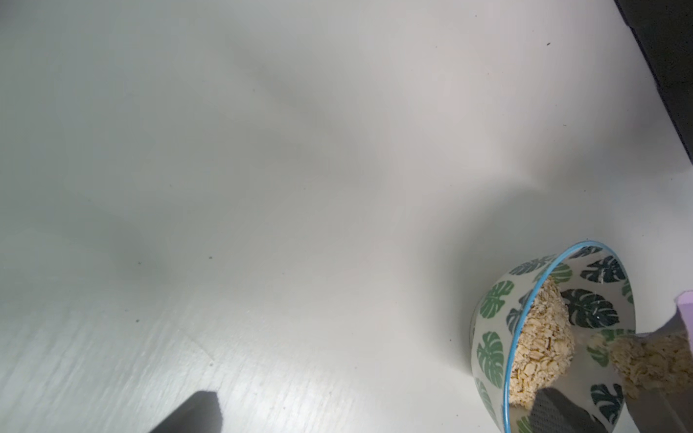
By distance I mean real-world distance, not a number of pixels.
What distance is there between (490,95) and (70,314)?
227 mm

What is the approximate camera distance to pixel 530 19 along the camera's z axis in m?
0.211

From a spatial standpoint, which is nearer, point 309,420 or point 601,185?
point 309,420

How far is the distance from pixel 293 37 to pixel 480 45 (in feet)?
0.384

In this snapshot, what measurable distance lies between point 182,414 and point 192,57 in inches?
4.59

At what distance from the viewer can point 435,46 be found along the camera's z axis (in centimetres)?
18.0

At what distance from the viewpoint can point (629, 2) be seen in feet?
0.797

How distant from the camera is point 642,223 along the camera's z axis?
0.963ft

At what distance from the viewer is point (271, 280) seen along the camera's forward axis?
0.151 metres

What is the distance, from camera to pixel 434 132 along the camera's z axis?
18.3cm

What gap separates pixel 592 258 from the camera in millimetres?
178

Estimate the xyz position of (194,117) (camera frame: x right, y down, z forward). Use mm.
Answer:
(-59, -37, 135)

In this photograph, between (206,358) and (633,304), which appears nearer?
(206,358)

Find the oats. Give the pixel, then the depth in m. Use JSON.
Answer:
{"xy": [543, 345], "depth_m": 0.204}

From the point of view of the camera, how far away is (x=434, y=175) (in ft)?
0.605

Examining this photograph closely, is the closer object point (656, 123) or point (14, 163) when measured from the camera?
point (14, 163)

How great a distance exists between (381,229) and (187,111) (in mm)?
99

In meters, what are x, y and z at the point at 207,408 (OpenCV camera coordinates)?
(-0.037, 0.049, 0.093)
